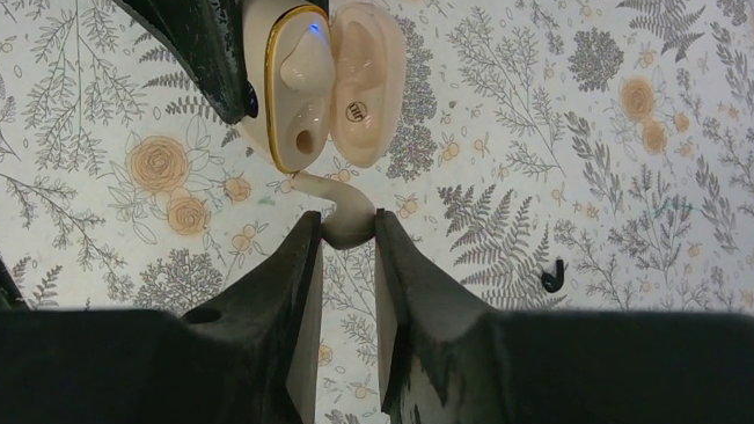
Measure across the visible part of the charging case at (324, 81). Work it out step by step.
True size: about 4.3 cm
Opposite edges: (249, 81), (404, 81)
Size in the image = 404 - 249 = 155 px
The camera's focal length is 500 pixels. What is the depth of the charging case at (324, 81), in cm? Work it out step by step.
Distance = focal length * true size / size in the image = 500 * 4.3 / 155 = 13.9 cm
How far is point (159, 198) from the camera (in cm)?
35.0
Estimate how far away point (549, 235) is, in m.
0.441
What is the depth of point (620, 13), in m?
0.467
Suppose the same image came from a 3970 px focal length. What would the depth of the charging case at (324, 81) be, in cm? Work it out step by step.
Distance = focal length * true size / size in the image = 3970 * 4.3 / 155 = 110.1 cm
